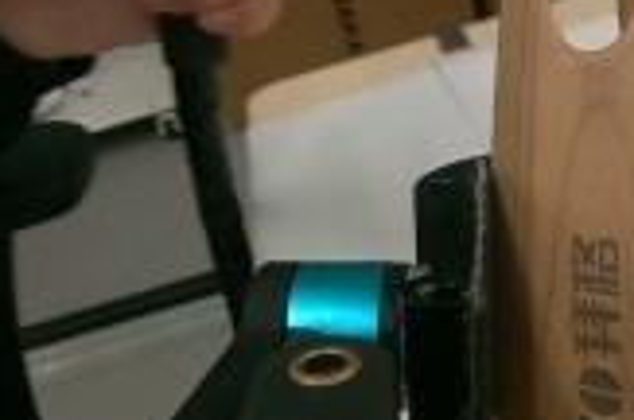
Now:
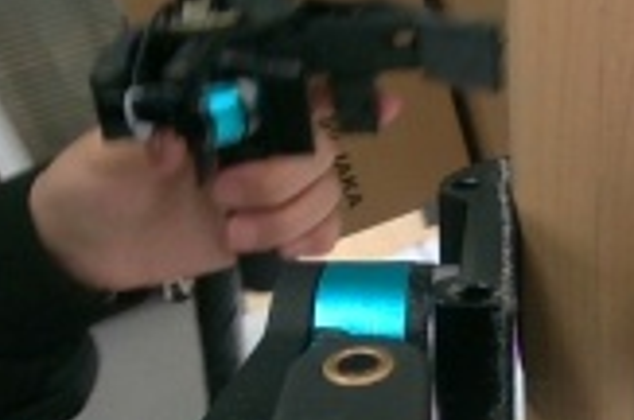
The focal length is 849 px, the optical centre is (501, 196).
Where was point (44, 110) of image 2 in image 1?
out of view
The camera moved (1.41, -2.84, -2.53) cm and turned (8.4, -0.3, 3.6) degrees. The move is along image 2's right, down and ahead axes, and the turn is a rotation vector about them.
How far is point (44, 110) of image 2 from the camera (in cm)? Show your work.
Same point in image 1: out of view, so can't triangulate
Depth ≈ 220.6 cm
